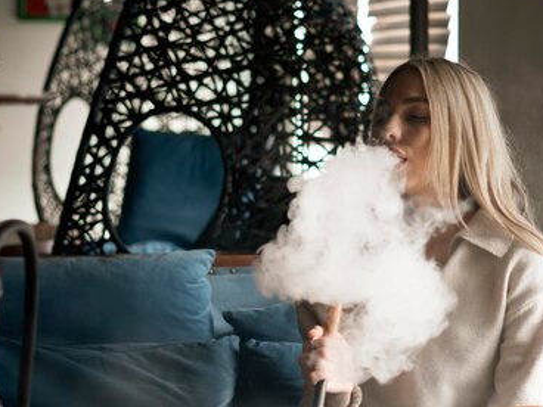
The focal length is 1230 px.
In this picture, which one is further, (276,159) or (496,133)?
(276,159)

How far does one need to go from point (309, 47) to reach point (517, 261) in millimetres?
1355

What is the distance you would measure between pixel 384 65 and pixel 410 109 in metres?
2.53

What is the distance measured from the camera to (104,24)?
22.2 ft

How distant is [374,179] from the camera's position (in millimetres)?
2240

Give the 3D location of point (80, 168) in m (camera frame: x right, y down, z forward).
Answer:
(-0.51, -0.09, 3.35)

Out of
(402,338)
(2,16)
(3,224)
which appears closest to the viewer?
(3,224)

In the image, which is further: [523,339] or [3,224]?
[523,339]

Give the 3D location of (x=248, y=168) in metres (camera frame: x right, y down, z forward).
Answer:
(-0.06, -0.10, 3.43)

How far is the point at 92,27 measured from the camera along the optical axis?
676 cm

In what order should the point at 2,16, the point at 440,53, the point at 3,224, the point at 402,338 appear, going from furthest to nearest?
the point at 2,16 > the point at 440,53 > the point at 402,338 > the point at 3,224

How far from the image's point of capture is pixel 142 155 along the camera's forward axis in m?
4.78

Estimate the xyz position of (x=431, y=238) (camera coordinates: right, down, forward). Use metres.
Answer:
(0.31, 0.07, 2.39)

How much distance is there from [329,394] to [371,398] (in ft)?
0.74

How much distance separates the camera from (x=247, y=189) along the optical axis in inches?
136

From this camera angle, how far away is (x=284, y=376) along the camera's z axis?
2.66 metres

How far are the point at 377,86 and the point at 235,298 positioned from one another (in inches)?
34.3

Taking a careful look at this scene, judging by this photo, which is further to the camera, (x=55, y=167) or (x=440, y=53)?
(x=55, y=167)

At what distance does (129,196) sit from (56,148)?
3306 mm

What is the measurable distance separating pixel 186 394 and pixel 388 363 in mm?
503

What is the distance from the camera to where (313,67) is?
345 cm

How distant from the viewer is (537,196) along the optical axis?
3.32m

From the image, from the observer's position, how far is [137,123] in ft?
10.9
